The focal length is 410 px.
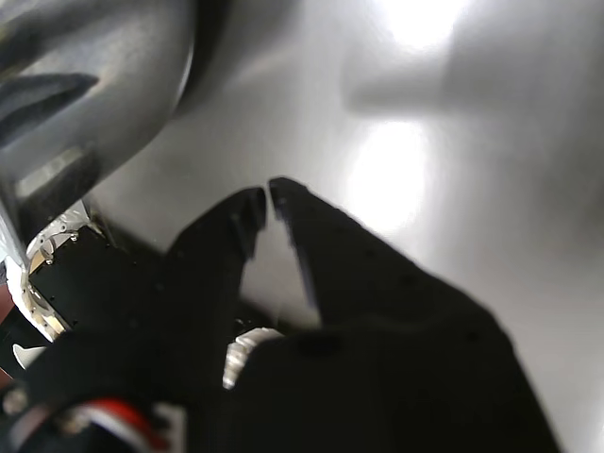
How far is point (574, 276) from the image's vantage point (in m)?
0.12

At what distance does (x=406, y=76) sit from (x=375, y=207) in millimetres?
57

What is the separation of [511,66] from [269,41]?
0.08 m

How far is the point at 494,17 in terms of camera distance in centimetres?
8.3

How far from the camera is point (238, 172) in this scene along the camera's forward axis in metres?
0.19

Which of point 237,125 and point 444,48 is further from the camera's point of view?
point 237,125

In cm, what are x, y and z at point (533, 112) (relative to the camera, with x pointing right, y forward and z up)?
(6.8, 9.4, 3.3)

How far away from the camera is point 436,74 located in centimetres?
10.5

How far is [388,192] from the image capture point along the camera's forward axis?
0.477ft

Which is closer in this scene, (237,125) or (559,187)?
(559,187)

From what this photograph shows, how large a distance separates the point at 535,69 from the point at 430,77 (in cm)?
3.3

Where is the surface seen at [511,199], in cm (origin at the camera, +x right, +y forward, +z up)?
(7.1, 11.6, 1.0)

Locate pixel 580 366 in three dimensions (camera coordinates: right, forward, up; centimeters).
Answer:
(13.1, 13.4, -6.3)

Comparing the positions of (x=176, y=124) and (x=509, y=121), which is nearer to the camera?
(x=509, y=121)

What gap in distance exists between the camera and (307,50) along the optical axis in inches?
4.84

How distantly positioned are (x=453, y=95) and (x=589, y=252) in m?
0.07

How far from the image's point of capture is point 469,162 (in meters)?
0.12

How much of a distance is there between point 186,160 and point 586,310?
7.88 inches

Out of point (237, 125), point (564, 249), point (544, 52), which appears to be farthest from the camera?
point (237, 125)

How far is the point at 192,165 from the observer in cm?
20.4

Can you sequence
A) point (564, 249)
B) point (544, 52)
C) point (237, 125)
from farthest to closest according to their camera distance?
1. point (237, 125)
2. point (564, 249)
3. point (544, 52)

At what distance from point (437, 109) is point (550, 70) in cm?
4.0

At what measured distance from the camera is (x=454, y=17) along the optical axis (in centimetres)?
8.9
